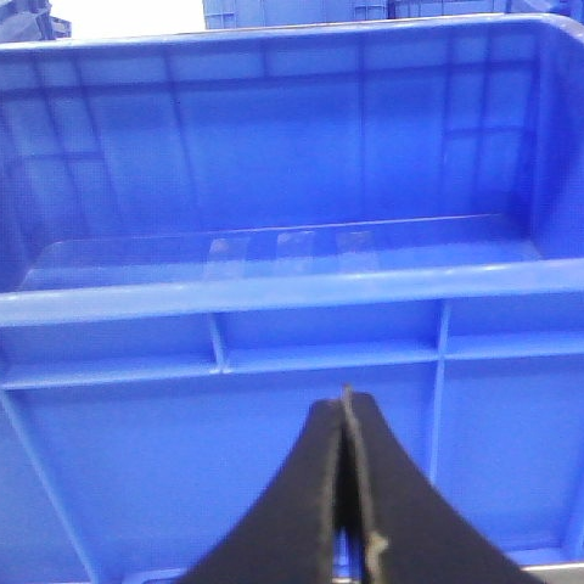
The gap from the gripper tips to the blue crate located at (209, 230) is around 0.376m.
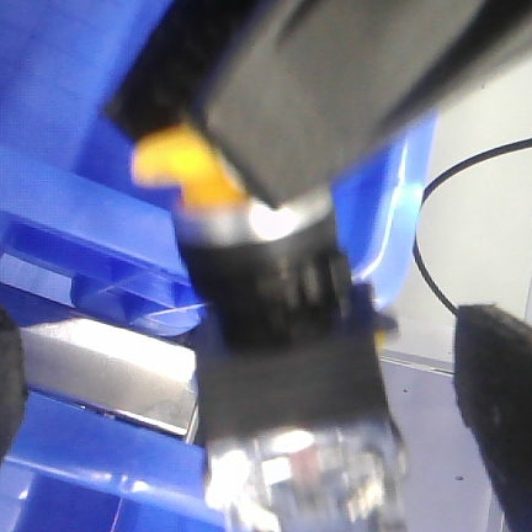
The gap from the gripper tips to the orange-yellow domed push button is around 0.045m.
